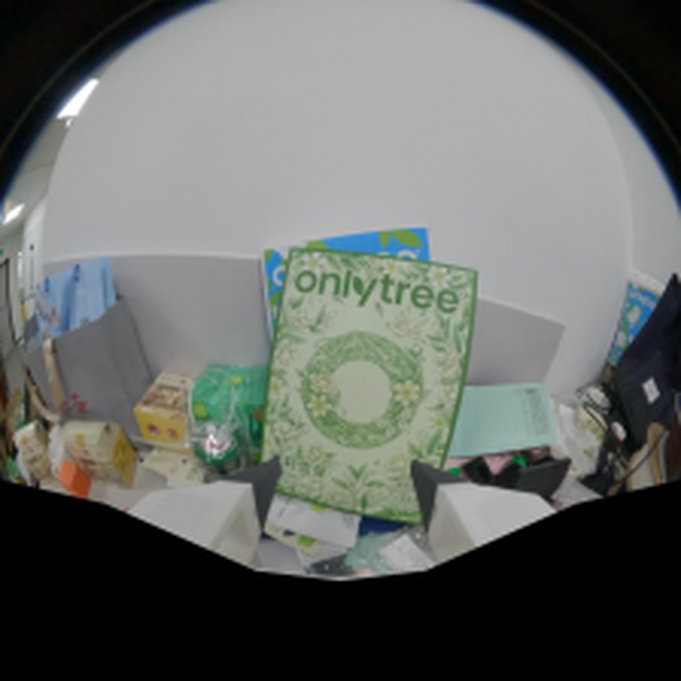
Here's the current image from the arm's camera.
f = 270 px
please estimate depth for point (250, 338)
37.0cm
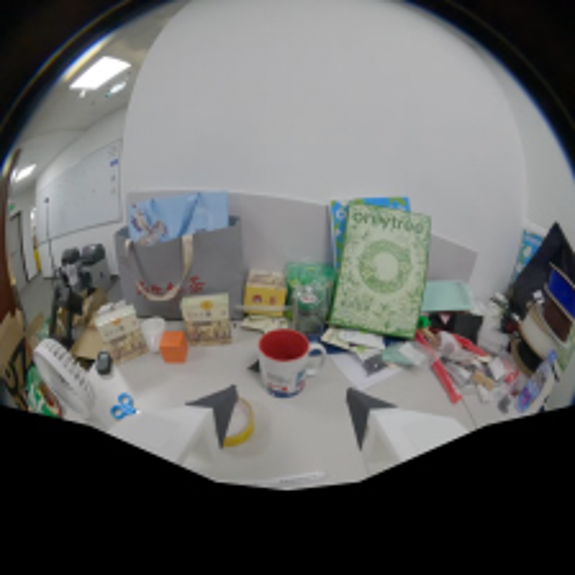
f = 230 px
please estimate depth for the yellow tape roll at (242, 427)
30.8cm
